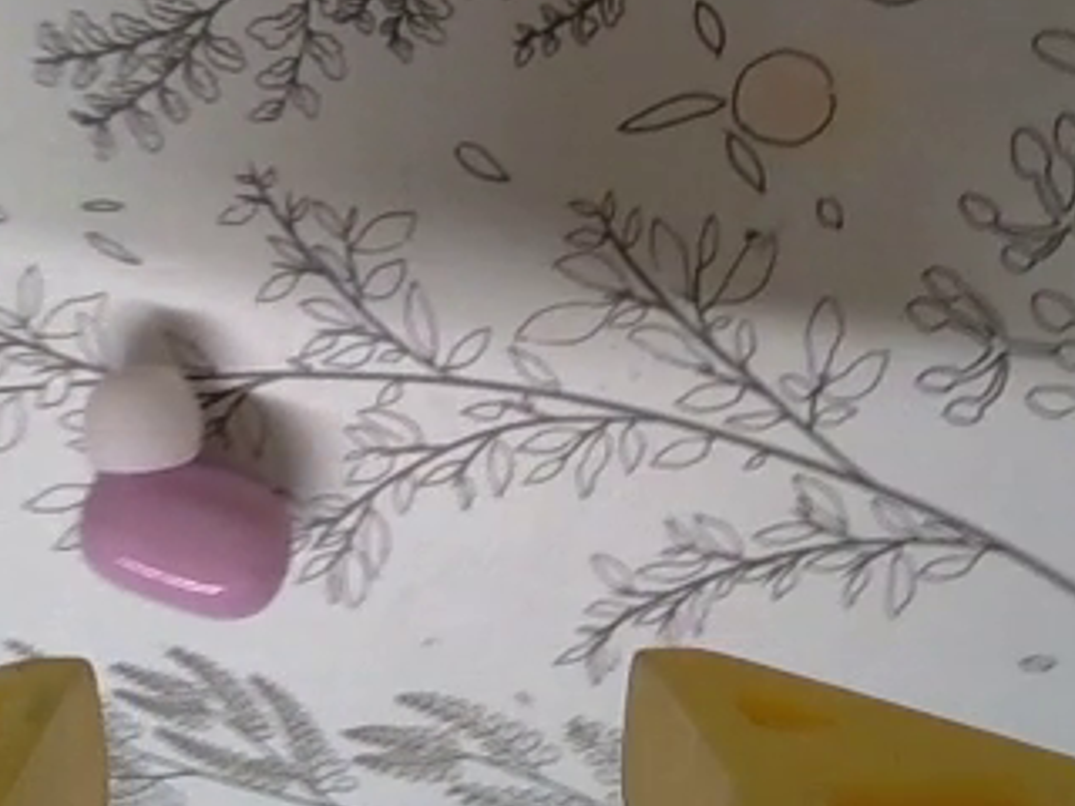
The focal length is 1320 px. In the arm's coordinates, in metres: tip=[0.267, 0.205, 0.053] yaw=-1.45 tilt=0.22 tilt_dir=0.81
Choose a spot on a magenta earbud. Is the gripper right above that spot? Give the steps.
Magenta earbud: at (186, 532)
Going straight down, the gripper lands at: (417, 456)
Gap right in the image: about -0.020 m
Gap up in the image: about -0.003 m
Image right, in the arm's axes = (cos(yaw), sin(yaw)) = (cos(-1.45), sin(-1.45)) = (0.121, -0.993)
Image up, in the arm's axes = (-sin(yaw), cos(yaw)) = (0.993, 0.121)
Move = gap right * image right + gap up * image up = -0.020 * (0.121, -0.993) + (-0.003) * (0.993, 0.121) = (-0.005, 0.019) m
New position = tip + move = (0.267, 0.205) + (-0.005, 0.019) = (0.262, 0.224) m
Length of the move = sqrt((-0.005)^2 + 0.019^2) = 0.01965 m
Lined up (within 0.02 m)? 0.01965 < 0.02, so yes
